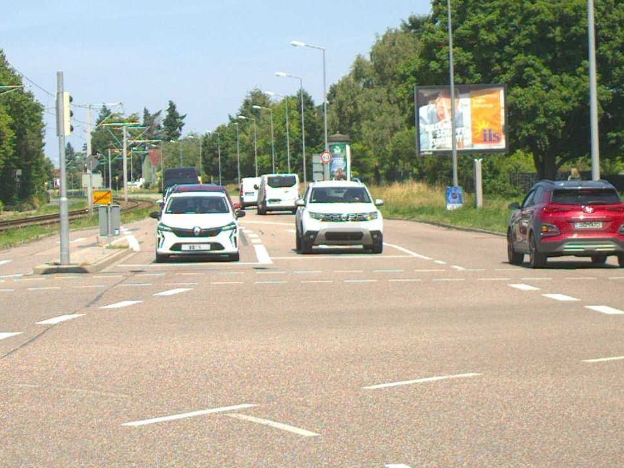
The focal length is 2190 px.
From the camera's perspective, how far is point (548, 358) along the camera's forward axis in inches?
746

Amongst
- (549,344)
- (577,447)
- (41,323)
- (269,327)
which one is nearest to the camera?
(577,447)

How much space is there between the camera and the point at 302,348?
2043cm

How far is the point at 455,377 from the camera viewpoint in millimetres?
17172

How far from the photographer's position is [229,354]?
19711mm

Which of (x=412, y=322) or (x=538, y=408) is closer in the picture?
(x=538, y=408)

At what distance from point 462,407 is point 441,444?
84.7 inches

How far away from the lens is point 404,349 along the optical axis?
1992 cm

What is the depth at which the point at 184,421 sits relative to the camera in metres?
14.1

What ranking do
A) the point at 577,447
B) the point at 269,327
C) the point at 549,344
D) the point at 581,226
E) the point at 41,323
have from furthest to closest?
the point at 581,226
the point at 41,323
the point at 269,327
the point at 549,344
the point at 577,447

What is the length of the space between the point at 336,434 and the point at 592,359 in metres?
5.98

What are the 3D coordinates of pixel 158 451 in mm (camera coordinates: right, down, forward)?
(-873, 1233, 12470)

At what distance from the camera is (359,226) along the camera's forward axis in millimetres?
48386

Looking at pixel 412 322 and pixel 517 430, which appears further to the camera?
pixel 412 322

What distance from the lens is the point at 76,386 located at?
16837 mm

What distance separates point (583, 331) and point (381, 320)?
106 inches

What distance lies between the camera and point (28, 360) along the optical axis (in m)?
19.4

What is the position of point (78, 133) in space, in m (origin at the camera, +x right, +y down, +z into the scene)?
(-4.30, -1.83, 40.10)

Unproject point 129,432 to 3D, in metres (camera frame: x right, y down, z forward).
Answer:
(-1.13, 1.22, 13.56)

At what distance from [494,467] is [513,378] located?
5326 mm

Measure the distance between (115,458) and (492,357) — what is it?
748cm

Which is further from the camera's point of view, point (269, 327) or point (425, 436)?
point (269, 327)

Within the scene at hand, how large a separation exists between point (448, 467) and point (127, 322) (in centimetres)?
1283
